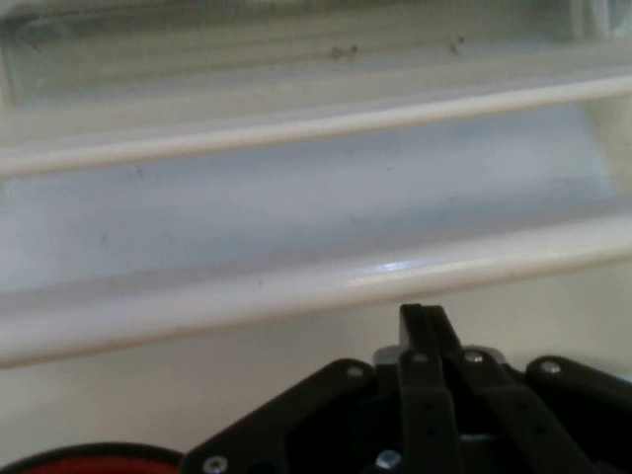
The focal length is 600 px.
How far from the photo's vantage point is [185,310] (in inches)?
6.15

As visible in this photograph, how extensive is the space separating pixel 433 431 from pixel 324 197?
212 millimetres

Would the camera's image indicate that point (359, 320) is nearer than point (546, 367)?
No

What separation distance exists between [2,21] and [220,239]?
0.518 feet

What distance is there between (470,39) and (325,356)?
7.62 inches

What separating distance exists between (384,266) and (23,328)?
0.09m

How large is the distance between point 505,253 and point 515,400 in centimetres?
5.9

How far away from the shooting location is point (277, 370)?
275 millimetres

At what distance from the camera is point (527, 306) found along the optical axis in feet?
0.95

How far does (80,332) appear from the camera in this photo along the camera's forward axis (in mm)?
153

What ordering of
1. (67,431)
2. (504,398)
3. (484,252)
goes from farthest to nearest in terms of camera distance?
(67,431) > (484,252) > (504,398)

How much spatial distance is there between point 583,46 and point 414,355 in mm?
268

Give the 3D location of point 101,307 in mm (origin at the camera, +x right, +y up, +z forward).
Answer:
(-56, -18, 155)

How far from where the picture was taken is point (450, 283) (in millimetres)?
164

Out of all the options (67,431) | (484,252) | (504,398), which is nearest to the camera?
(504,398)

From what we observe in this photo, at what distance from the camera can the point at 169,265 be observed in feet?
0.96

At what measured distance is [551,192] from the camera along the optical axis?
1.031 ft

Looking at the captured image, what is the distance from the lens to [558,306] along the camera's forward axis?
0.29m

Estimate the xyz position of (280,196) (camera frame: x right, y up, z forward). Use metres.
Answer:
(-0.018, 0.021, 0.307)

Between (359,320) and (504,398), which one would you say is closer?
(504,398)

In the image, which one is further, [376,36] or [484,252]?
[376,36]

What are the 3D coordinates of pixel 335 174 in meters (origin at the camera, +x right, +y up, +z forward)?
(0.010, 0.033, 0.312)

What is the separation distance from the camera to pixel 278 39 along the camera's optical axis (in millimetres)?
325
